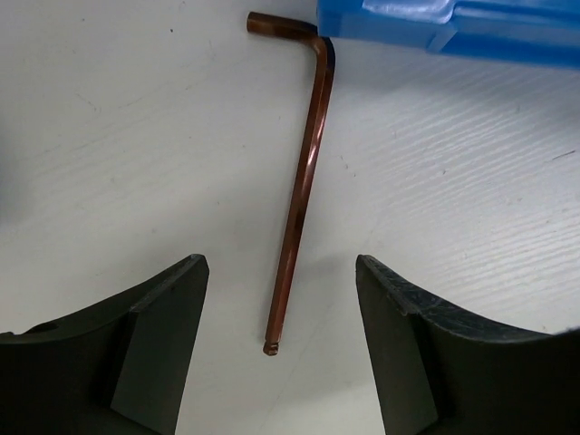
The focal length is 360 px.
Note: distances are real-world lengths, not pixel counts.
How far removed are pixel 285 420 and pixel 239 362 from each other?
46 millimetres

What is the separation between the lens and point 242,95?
0.531 ft

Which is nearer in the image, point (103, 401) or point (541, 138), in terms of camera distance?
point (103, 401)

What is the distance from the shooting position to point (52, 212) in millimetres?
185

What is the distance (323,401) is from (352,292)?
2.72 inches

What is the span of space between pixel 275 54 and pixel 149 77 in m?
0.060

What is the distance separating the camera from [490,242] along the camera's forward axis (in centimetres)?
16.9

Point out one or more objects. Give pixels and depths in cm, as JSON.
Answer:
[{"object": "copper-brown L-shaped hex key", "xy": [304, 181], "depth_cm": 16.5}, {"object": "blue three-compartment bin", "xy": [453, 27], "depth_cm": 10.5}]

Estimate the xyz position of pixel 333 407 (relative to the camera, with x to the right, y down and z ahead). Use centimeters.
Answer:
(2.3, 10.5, 20.0)

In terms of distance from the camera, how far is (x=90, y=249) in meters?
0.189

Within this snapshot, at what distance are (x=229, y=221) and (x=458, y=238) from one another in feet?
0.366

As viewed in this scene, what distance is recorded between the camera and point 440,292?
0.582 feet

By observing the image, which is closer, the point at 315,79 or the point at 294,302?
the point at 315,79

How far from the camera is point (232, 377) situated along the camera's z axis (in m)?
0.201

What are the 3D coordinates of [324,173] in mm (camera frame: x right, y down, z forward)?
(15, -23, 167)

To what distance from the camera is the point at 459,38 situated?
0.385 feet

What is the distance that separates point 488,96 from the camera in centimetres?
15.3

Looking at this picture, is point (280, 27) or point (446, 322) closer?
point (446, 322)
